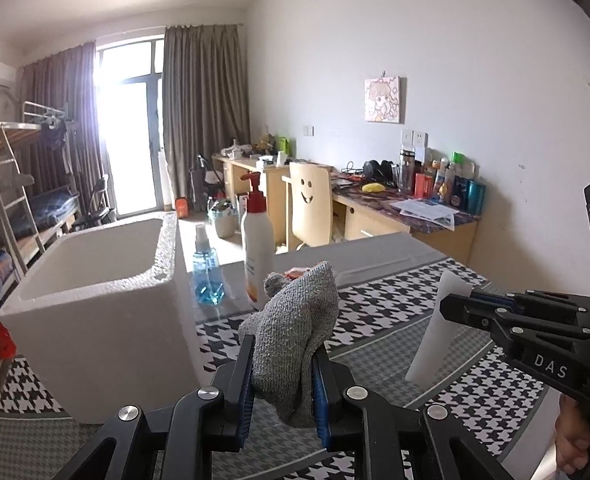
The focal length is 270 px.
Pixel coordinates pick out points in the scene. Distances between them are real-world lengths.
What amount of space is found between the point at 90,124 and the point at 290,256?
3.644m

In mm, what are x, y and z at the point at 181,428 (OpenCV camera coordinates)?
(-31, 51, 55)

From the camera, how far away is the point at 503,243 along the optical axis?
95.4 cm

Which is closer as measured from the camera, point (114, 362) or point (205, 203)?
point (114, 362)

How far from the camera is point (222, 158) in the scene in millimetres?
2927

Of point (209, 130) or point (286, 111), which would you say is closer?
point (286, 111)

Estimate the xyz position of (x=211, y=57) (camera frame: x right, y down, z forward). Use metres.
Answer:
(-1.112, -2.624, 3.003)

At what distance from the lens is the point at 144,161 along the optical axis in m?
3.242

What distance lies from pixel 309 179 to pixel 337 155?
2.900 ft

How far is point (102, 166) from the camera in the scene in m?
2.810

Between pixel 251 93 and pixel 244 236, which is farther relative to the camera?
pixel 251 93

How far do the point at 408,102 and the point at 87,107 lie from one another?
11.949ft

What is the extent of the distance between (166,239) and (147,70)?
4.031 m

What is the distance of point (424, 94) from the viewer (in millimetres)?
1177

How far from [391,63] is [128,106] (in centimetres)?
335.3

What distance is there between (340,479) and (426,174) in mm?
1328

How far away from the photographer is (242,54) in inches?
125.05

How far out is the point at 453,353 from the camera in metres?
0.301

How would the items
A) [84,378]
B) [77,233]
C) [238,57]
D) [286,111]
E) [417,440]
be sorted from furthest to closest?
[238,57]
[286,111]
[77,233]
[84,378]
[417,440]

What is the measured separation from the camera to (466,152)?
105.7cm

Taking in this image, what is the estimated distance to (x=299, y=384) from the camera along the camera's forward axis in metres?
0.094

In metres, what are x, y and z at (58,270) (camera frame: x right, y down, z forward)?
(-0.267, 0.024, 0.212)

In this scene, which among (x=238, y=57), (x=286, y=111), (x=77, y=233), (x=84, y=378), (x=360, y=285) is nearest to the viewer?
(x=84, y=378)
